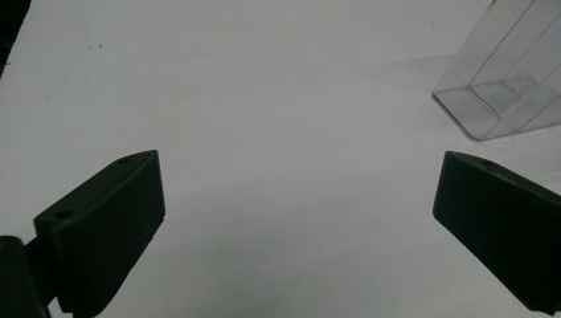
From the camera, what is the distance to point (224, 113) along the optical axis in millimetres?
212

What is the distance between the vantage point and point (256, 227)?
6.39 inches

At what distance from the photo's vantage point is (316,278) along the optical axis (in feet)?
0.488

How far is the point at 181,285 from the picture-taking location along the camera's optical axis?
0.459ft

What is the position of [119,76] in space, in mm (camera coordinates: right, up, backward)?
(-125, 65, -224)

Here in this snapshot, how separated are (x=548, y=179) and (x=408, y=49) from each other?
16.7 centimetres

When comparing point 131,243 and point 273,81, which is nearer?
point 131,243

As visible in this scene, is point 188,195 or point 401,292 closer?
point 401,292

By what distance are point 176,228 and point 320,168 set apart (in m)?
0.096

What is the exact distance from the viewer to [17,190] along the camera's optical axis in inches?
6.28

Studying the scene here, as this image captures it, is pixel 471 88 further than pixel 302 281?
Yes

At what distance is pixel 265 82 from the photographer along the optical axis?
0.780 feet

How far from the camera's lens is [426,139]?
218 millimetres

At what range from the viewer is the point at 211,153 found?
0.189 meters

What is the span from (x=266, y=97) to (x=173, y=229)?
0.123m

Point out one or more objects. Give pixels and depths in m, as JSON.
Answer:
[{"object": "organiser", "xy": [510, 86], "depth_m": 0.187}]

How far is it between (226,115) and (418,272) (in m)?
0.158

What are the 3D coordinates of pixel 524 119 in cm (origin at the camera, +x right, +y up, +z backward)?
(18.6, 2.9, -21.6)
